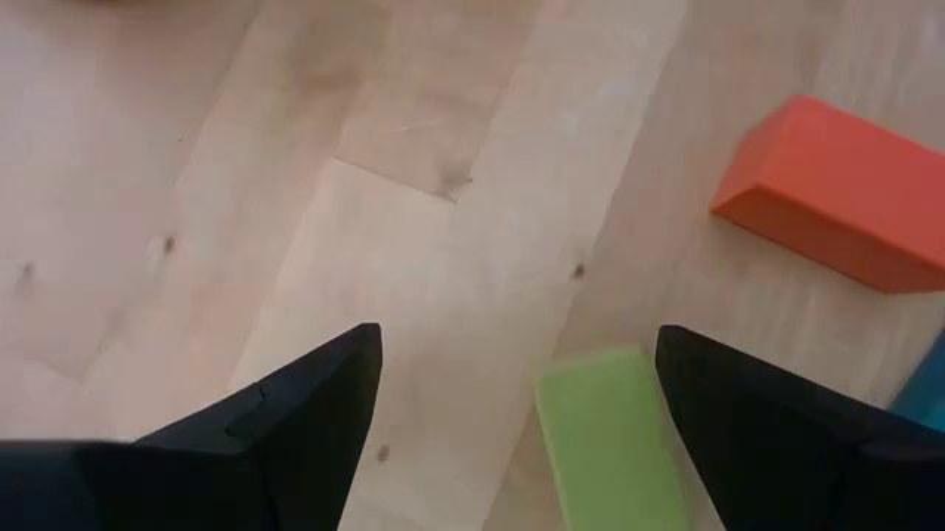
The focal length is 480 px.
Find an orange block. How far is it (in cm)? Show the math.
Pixel: (832, 186)
Opposite edges: (821, 262), (880, 129)
Span in the image = √((880 − 821)² + (262 − 129)²) = 145 px
True span ≈ 4.0 cm
Depth = focal length × true span / span in the image = 480 × 4.0 / 145 = 13.2 cm
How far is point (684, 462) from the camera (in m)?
0.146
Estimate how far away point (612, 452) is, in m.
0.119
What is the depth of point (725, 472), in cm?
8.6
